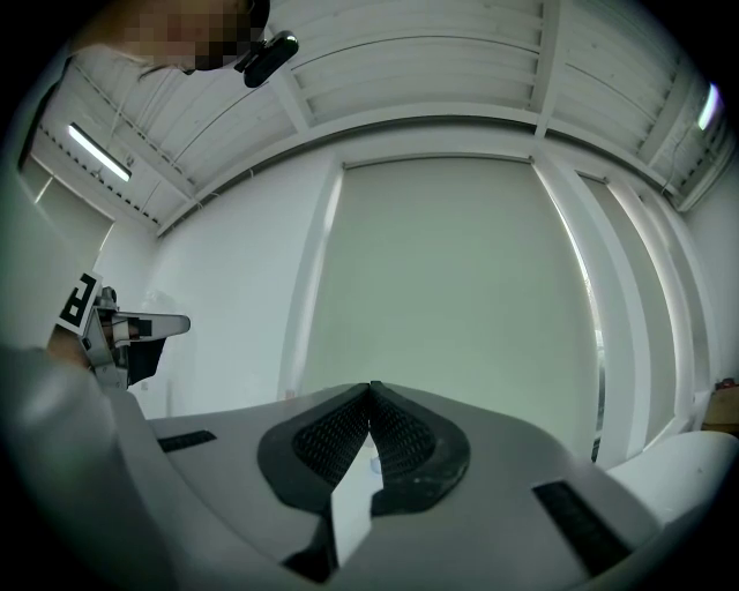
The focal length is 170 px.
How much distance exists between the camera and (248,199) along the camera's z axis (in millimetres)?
1172

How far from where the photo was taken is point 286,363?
63.6cm

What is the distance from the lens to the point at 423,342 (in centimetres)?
66.5

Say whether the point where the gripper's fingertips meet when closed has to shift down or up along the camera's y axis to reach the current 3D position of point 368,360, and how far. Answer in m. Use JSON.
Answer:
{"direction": "down", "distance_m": 0.214}

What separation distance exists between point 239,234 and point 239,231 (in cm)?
4.3

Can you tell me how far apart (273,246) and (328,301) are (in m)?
0.429

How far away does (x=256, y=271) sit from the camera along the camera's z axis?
0.805 meters

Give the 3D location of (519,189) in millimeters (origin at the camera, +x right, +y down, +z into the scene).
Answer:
(946, -675, 805)

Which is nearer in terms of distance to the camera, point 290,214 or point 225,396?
point 225,396

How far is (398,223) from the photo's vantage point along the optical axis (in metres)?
0.891

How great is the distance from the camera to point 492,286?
0.669m

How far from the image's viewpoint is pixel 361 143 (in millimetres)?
1044

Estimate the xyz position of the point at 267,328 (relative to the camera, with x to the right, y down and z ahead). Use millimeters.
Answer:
(-436, 138, 668)

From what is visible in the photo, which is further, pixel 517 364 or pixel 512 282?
pixel 512 282

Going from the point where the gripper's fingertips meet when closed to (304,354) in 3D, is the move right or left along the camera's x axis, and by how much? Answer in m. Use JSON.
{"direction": "left", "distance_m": 0.295}

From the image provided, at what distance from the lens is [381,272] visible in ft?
2.662

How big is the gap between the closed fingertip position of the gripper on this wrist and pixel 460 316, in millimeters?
671

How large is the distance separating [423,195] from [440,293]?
0.625m

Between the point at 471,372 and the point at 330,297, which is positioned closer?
the point at 471,372

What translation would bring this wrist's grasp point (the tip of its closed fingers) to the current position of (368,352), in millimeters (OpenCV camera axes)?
(1, 182, 593)

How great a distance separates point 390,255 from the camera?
2.731 ft

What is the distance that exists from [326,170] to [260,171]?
3.203ft

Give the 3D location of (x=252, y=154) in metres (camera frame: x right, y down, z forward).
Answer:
(-1.107, -1.330, 1.173)

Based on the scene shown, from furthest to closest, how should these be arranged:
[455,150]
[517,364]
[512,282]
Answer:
[455,150] > [512,282] > [517,364]

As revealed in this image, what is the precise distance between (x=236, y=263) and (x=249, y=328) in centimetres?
47.1

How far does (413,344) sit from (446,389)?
216 mm

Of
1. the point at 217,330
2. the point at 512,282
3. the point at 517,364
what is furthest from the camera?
the point at 217,330
